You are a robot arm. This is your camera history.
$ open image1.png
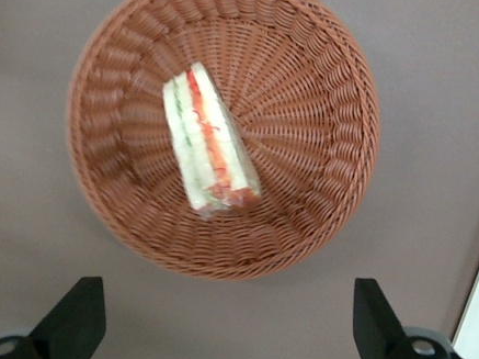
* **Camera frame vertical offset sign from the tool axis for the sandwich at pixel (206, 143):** Up
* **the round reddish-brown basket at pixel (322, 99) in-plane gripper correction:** 73 millimetres right / 56 millimetres up
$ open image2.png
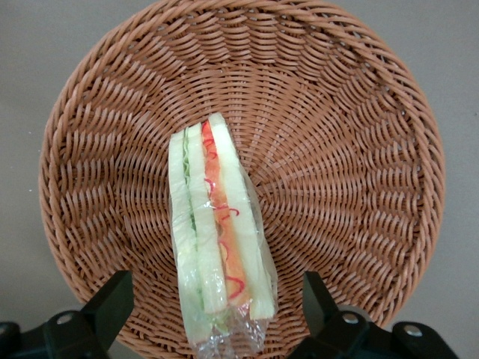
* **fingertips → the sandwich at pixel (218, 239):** 22 millimetres
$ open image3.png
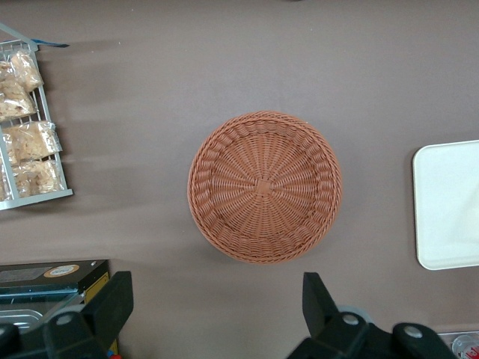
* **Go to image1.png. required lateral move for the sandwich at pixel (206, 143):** Left
